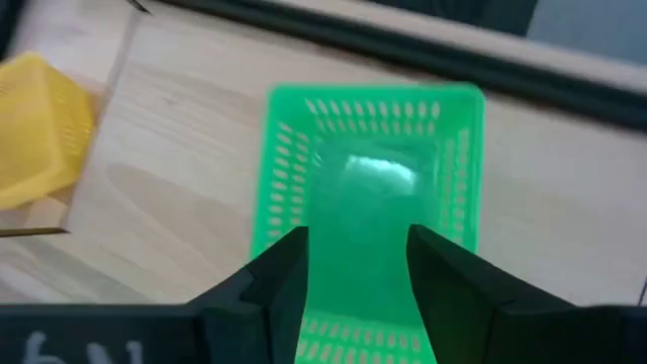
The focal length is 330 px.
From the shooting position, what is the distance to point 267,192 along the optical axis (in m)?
0.185

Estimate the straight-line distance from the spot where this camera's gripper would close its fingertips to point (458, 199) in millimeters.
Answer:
106

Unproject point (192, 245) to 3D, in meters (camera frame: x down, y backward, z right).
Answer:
(0.048, -0.249, -0.105)

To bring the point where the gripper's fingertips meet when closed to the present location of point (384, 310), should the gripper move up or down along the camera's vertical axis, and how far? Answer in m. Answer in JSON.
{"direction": "down", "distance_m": 0.066}

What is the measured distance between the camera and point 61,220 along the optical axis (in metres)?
0.336

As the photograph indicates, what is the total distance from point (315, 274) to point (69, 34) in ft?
1.230

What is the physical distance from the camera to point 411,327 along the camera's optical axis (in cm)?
21.0

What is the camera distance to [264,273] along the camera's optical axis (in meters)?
0.068

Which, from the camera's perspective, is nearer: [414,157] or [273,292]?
[273,292]

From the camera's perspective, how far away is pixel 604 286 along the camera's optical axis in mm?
187

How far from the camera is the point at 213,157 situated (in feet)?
0.821

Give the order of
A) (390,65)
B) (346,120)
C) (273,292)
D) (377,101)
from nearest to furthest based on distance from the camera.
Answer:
(273,292) < (377,101) < (346,120) < (390,65)

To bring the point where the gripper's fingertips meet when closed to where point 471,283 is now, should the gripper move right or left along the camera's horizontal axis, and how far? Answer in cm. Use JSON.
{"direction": "right", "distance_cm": 1.9}

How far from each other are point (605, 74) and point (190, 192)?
0.308 m

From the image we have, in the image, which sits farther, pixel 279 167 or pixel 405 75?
pixel 405 75

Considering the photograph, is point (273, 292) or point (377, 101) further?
point (377, 101)

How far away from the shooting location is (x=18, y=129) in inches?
13.80

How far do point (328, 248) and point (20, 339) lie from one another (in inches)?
7.67

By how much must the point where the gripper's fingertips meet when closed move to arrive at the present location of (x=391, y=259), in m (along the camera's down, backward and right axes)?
(0.032, -0.107, 0.031)

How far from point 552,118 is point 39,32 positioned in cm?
50.6

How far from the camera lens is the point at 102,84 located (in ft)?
1.096

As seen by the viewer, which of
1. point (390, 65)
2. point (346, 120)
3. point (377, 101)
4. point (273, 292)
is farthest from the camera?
point (390, 65)

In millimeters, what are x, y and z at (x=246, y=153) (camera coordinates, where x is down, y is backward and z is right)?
(-23, -244, -62)

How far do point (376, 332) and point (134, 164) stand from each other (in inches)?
9.02

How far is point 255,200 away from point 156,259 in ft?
0.319

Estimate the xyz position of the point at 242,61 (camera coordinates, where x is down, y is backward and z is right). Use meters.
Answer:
(-0.094, -0.251, -0.068)

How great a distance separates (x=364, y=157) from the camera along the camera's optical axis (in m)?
0.224
